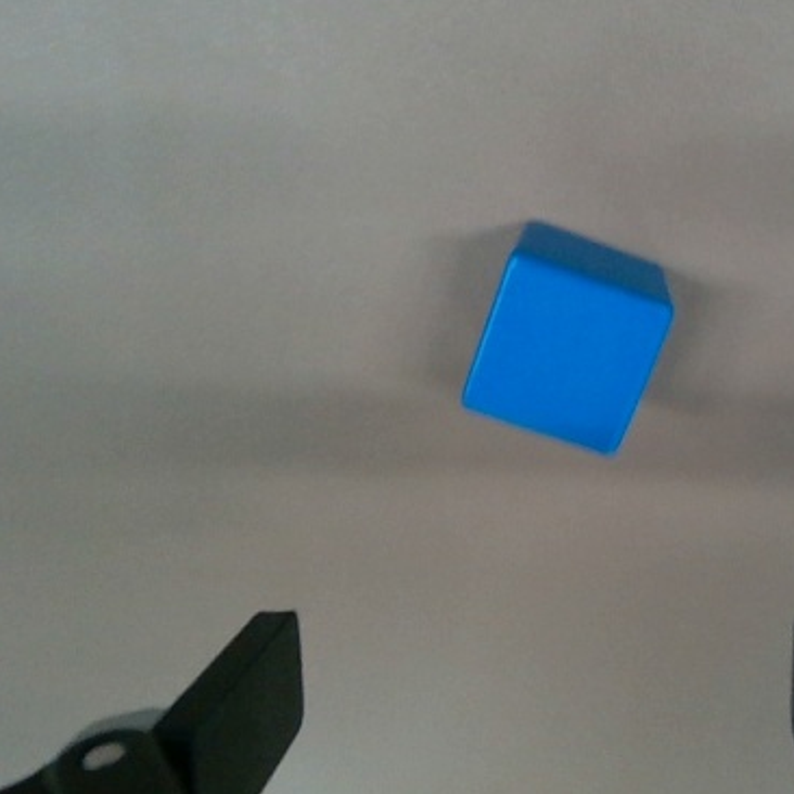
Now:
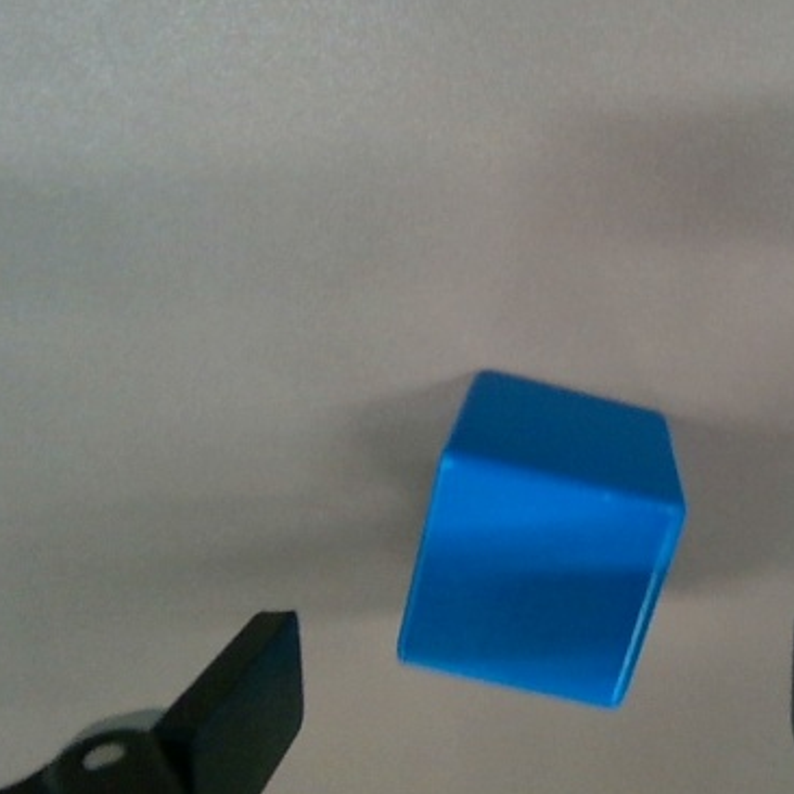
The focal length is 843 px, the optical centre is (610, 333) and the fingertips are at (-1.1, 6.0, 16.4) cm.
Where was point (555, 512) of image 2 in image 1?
[584, 302]
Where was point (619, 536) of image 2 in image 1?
[626, 325]
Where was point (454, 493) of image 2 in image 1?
[517, 281]
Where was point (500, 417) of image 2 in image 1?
[546, 243]
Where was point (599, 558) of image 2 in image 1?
[611, 338]
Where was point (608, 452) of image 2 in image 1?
[622, 274]
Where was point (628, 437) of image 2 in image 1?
[636, 269]
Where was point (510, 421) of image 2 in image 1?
[554, 246]
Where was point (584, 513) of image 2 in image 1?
[603, 305]
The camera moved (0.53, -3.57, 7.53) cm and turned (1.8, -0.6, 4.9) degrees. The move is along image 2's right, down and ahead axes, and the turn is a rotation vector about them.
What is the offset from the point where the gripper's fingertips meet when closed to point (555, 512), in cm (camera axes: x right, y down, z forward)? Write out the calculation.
Match in image 1: (584, 302)
Lens distortion: small
Corrected for the turn = (584, 302) rotated by (-1.8, 0.6, -4.9) degrees = (591, 330)
Parallax in y = 330 − 512 = -182 px
Pixels from centre = 330 − 333 = -3 px
Depth = (focal length × move down − pixels from centre × move ahead) ÷ parallax = (843 × (-3.57) − (-3) × 7.53) ÷ (-182) = (-3009.51 − (-22.59)) ÷ (-182) = -2986.92 ÷ (-182) = 16.4 cm
Right of the camera = (x − centre x) × depth ÷ focal length = (555 − 610) × 16.4 ÷ 843 = -1.1 cm
Down from the camera = (y − centre y) × depth ÷ focal length = (512 − 333) × 16.4 ÷ 843 = 3.5 cm
Offset = (right, down, depth) − fingertips = (-1.1, 3.5, 16.4) − (-1.1, 6.0, 16.4) = (0.0, -2.5, 0.0) cm
Is that point where the fingertips would close? no
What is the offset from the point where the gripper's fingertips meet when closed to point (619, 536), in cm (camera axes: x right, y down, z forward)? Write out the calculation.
Match in image 1: (626, 325)
Lens distortion: small
Corrected for the turn = (626, 325) rotated by (-1.8, 0.6, -4.9) degrees = (635, 350)
Parallax in y = 350 − 536 = -186 px
Pixels from centre = 350 − 333 = 17 px
Depth = (focal length × move down − pixels from centre × move ahead) ÷ parallax = (843 × (-3.57) − 17 × 7.53) ÷ (-186) = (-3009.51 − 128.01) ÷ (-186) = -3137.52 ÷ (-186) = 16.9 cm
Right of the camera = (x − centre x) × depth ÷ focal length = (619 − 610) × 16.9 ÷ 843 = 0.2 cm
Down from the camera = (y − centre y) × depth ÷ focal length = (536 − 333) × 16.9 ÷ 843 = 4.1 cm
Offset = (right, down, depth) − fingertips = (0.2, 4.1, 16.9) − (-1.1, 6.0, 16.4) = (1.3, -1.9, 0.5) cm
Is that point where the fingertips would close? maybe
